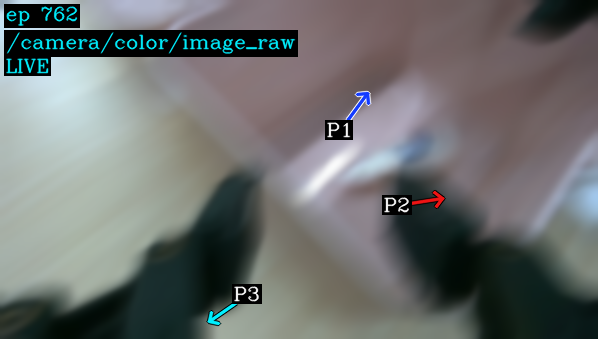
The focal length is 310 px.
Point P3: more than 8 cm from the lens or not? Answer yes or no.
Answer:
Yes.
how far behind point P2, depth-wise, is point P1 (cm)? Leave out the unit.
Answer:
21.0
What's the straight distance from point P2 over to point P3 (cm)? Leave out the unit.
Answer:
16.9
